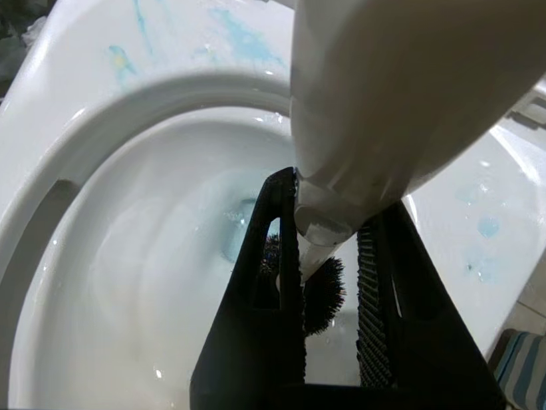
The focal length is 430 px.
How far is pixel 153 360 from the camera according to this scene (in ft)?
1.383

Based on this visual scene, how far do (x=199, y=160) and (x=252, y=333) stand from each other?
349 millimetres

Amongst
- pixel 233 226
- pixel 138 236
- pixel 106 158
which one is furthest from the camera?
pixel 233 226

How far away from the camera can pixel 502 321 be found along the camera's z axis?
28.1 centimetres

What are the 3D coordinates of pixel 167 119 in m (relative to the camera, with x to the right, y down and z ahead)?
(-0.089, -0.073, 0.366)

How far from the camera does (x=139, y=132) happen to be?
366mm

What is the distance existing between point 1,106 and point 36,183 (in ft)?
0.201

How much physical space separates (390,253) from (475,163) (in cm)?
23.2

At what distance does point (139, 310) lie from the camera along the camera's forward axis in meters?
0.428

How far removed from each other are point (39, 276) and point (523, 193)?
37.4 centimetres

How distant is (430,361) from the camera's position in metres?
0.072

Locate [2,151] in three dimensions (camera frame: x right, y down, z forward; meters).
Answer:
(-0.191, -0.038, 0.305)

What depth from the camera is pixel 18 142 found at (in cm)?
30.6

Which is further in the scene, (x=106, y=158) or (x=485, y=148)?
(x=106, y=158)

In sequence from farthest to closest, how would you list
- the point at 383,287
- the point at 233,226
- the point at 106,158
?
the point at 233,226 → the point at 106,158 → the point at 383,287

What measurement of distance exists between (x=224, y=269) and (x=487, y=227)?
276 millimetres

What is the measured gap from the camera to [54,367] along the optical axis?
1.196ft

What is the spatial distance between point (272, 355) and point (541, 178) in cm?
28.8

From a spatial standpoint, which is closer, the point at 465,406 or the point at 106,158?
the point at 465,406

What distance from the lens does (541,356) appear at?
547mm

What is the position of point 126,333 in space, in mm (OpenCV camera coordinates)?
(-143, 124, 419)

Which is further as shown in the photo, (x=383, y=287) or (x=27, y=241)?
(x=27, y=241)

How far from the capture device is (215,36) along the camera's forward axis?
309mm
